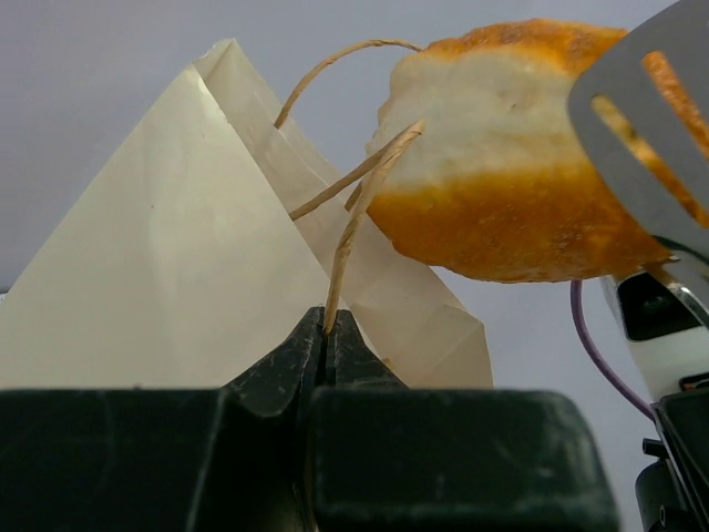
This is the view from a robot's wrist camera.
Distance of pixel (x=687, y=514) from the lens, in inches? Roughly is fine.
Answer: 9 in
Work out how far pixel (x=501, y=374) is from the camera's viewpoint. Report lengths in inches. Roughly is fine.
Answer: 26 in
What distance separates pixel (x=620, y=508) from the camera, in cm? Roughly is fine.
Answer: 60 cm
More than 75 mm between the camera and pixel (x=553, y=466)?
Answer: no
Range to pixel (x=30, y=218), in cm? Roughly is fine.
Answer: 35 cm
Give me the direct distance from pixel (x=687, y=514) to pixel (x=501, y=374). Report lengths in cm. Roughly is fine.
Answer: 44 cm
